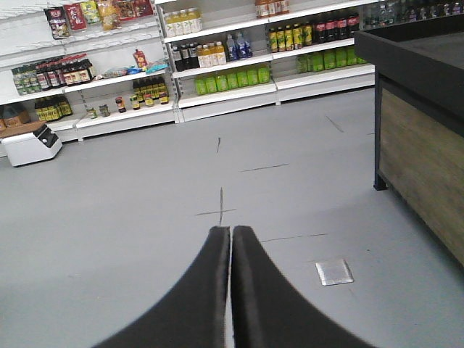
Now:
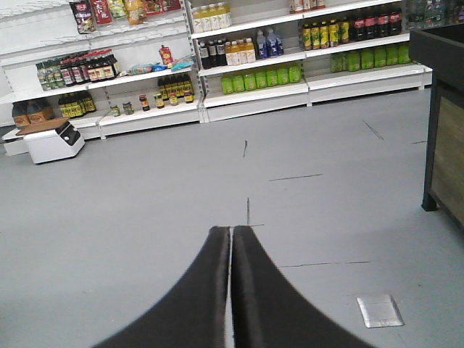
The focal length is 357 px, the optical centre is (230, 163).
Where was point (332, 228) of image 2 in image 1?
[296, 209]
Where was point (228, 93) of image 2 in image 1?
[202, 94]
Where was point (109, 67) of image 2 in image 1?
[85, 71]
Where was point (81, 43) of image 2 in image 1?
[56, 49]
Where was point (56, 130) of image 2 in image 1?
[33, 132]
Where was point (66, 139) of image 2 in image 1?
[44, 141]
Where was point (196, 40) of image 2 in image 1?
[169, 44]
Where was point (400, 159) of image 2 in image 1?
[357, 148]
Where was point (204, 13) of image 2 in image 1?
[175, 18]
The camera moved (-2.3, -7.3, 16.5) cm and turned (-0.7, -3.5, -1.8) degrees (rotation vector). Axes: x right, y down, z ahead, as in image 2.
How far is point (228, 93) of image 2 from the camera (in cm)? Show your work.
Match in image 1: (202, 94)
Lens distortion: small
Corrected for the turn = (202, 94) rotated by (0.7, 3.5, 1.8) degrees = (226, 89)
Disparity in y = 89 - 93 = -4 px, too small to triangulate
Estimated depth ≈ 326.7 cm
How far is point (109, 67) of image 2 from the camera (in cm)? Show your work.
Match in image 1: (85, 71)
Lens distortion: small
Corrected for the turn = (85, 71) rotated by (0.7, 3.5, 1.8) degrees = (112, 64)
Disparity in x = 112 - 109 = 3 px, too small to triangulate
Estimated depth ≈ 310.2 cm
